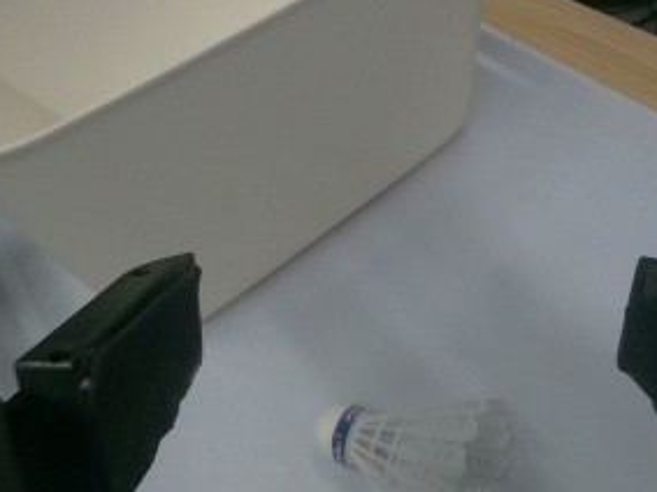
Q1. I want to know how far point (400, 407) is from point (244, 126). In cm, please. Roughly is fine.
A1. 15 centimetres

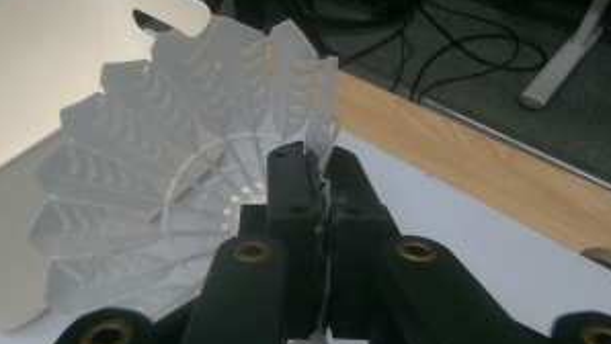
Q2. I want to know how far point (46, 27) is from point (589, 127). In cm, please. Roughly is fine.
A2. 140 centimetres

